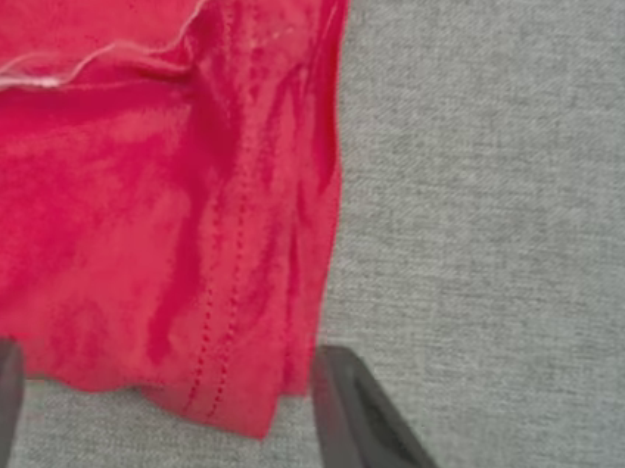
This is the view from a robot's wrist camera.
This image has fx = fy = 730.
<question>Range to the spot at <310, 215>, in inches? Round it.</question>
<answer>6 inches</answer>
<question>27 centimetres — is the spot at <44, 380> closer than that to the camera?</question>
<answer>yes</answer>
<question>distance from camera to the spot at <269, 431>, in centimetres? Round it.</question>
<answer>16 centimetres</answer>
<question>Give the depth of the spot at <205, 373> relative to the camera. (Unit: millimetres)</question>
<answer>142 millimetres</answer>
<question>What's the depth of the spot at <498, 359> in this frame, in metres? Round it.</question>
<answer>0.17 metres</answer>
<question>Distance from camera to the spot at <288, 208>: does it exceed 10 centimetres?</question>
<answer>yes</answer>
